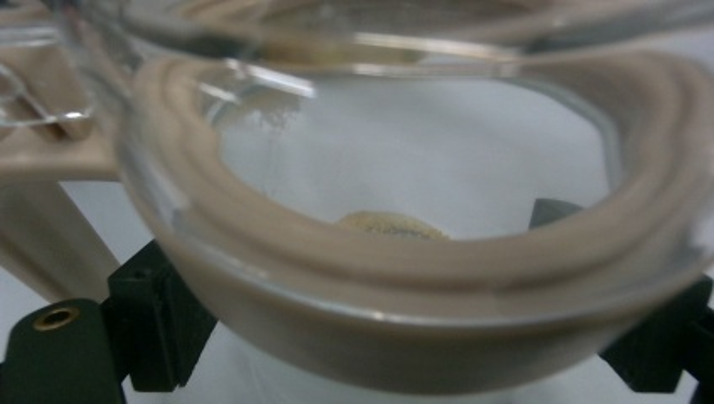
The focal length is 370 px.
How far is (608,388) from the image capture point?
3.51 inches

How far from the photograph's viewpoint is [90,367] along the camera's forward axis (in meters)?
0.052

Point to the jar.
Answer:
[404, 320]

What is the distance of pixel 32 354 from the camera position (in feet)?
0.176

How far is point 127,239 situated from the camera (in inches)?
6.27
